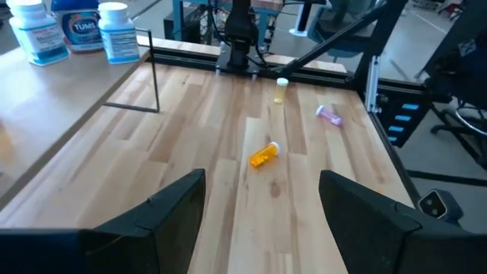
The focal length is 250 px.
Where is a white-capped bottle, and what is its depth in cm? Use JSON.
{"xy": [116, 23], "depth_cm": 36.9}
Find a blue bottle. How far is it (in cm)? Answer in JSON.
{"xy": [74, 12], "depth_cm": 37.7}
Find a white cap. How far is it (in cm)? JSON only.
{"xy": [283, 82], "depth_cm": 60.3}
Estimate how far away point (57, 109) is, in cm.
30.1
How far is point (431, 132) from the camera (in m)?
2.14
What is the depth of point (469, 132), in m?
2.13
